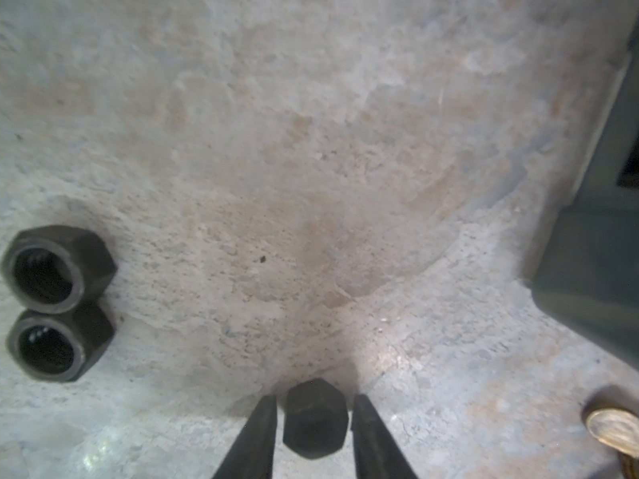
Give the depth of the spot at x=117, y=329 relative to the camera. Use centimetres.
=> Around 8.4 cm.
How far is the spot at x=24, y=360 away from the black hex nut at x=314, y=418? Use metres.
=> approx 0.086 m
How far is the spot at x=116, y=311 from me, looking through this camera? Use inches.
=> Looks like 3.2 in.
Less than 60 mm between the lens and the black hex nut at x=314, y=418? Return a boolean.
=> False
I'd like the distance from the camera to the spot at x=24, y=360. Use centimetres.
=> 7.2 cm or so.
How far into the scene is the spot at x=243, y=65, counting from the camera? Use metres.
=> I'd estimate 0.071 m.
